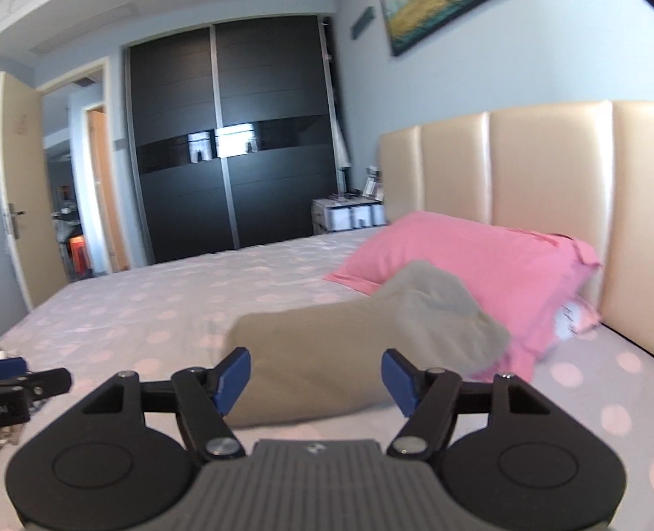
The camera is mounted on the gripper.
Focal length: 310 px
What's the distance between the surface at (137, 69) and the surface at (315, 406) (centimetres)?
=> Roughly 287.1 cm in a straight line.
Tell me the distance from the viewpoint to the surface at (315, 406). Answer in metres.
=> Roughly 0.477 m from the viewpoint.
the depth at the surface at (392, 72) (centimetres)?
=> Looks like 157.4 cm.
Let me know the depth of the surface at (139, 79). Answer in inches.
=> 78.9 in, roughly.
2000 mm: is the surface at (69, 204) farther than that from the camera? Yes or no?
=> Yes
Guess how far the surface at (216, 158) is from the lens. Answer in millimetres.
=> It's roughly 2362 mm from the lens.
